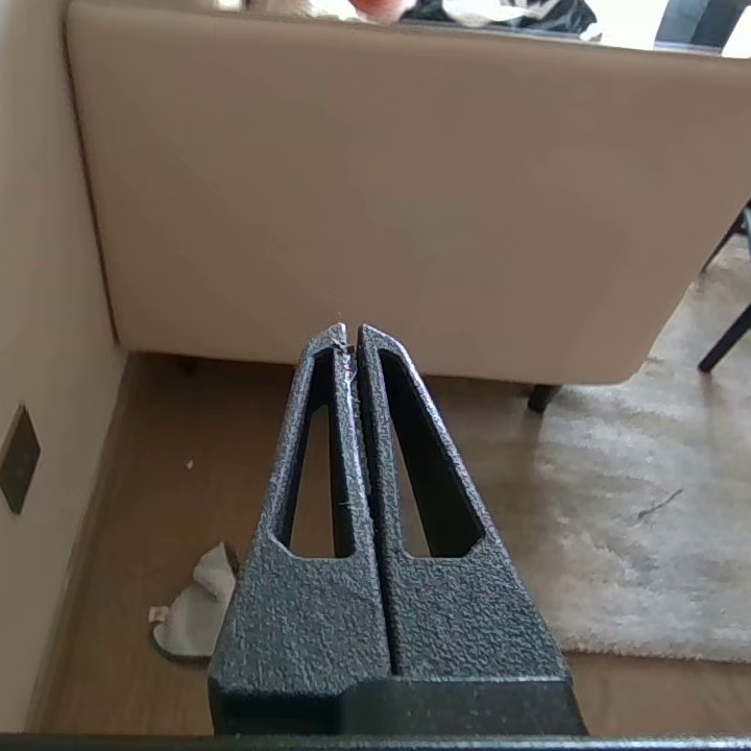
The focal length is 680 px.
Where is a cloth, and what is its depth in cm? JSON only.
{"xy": [198, 611], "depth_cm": 91.3}
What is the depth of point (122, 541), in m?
1.028
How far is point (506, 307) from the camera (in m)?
0.980
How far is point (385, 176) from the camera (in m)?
0.828
